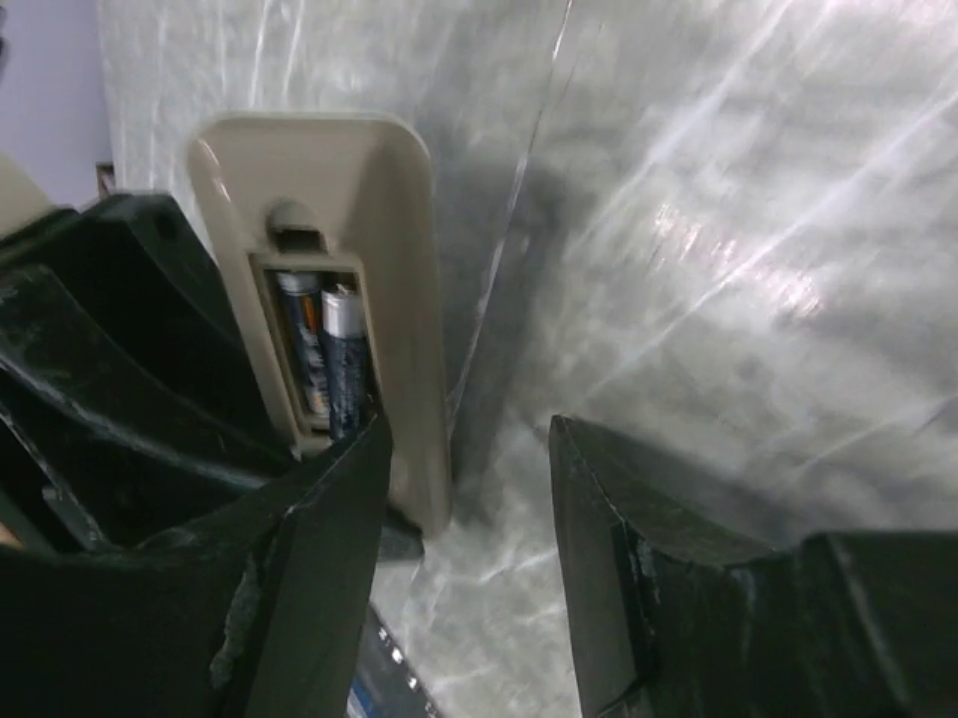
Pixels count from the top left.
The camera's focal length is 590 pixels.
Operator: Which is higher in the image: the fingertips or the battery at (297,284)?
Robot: the battery at (297,284)
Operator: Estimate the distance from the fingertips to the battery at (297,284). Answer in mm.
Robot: 54
